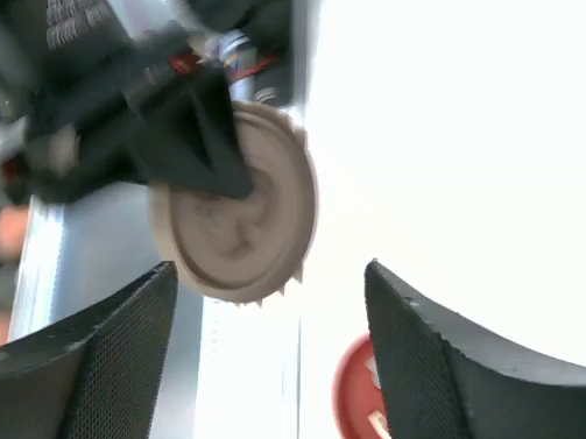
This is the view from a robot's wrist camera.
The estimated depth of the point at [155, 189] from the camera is 21.8 centimeters.
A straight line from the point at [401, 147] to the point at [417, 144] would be 1.6 centimeters long.
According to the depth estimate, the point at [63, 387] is 7.1 centimeters from the camera.
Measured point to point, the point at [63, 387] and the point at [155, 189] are 15.6 centimeters apart.
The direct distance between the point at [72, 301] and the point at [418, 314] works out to 71.4 centimeters.
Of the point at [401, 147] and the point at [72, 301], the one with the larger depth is the point at [72, 301].
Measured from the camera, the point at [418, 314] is 10.1 centimeters away.
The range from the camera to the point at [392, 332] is 11.9 centimeters.
